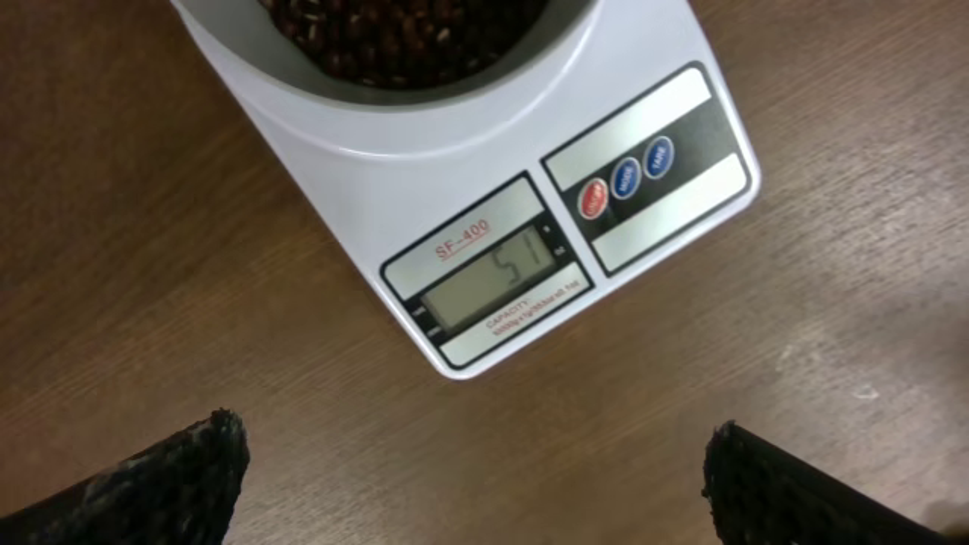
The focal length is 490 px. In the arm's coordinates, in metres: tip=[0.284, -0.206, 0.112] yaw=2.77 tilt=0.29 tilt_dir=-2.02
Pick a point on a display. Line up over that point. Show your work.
Display: at (520, 258)
Going straight down, the gripper lands at: (477, 313)
Offset right in the image ≈ 0.017 m
Offset up in the image ≈ 0.023 m
Image right, in the arm's axes = (cos(yaw), sin(yaw)) = (cos(2.77), sin(2.77)) = (-0.932, 0.363)
Image up, in the arm's axes = (-sin(yaw), cos(yaw)) = (-0.363, -0.932)
Move = offset right · image right + offset up · image up = 0.017 · (-0.932, 0.363) + 0.023 · (-0.363, -0.932) = (-0.024, -0.015) m
Target = tip + move = (0.284, -0.206) + (-0.024, -0.015) = (0.260, -0.221) m
Length of the move = √((-0.024)² + (-0.015)²) = 0.028 m
Already lined up (within 0.02 m)? 0.028 ≥ 0.02, so no
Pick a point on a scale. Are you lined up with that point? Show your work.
Scale: at (509, 186)
Going straight down, the gripper lands at: (477, 313)
Offset right in the image ≈ 0.012 m
Offset up in the image ≈ 0.050 m
Image right, in the arm's axes = (cos(yaw), sin(yaw)) = (cos(2.77), sin(2.77)) = (-0.932, 0.363)
Image up, in the arm's axes = (-sin(yaw), cos(yaw)) = (-0.363, -0.932)
Move = offset right · image right + offset up · image up = 0.012 · (-0.932, 0.363) + 0.050 · (-0.363, -0.932) = (-0.029, -0.042) m
Target = tip + move = (0.284, -0.206) + (-0.029, -0.042) = (0.255, -0.248) m
Length of the move = √((-0.029)² + (-0.042)²) = 0.051 m
Lined up (within 0.02 m)? 0.051 ≥ 0.02, so no
